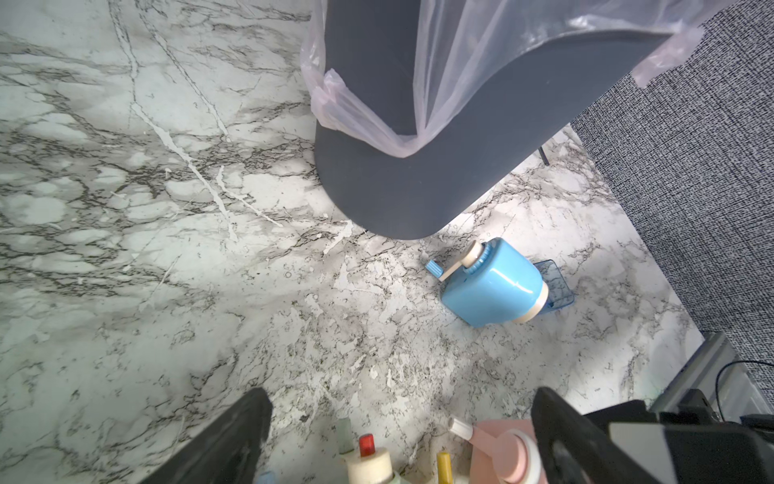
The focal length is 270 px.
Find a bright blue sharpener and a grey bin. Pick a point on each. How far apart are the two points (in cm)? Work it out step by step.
Bright blue sharpener: at (496, 289), depth ≈ 23.7 cm
Grey bin: at (401, 197), depth ≈ 23.0 cm
Gap in the image plane ≈ 11.1 cm
Depth gap = 23.7 - 23.0 = 0.7 cm
Total distance = sqrt(gap in the image plane^2 + depth gap^2) = sqrt(11.1^2 + 0.7^2) = 11.1 cm
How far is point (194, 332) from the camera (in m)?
0.19
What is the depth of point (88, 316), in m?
0.17
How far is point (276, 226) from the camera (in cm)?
24.8
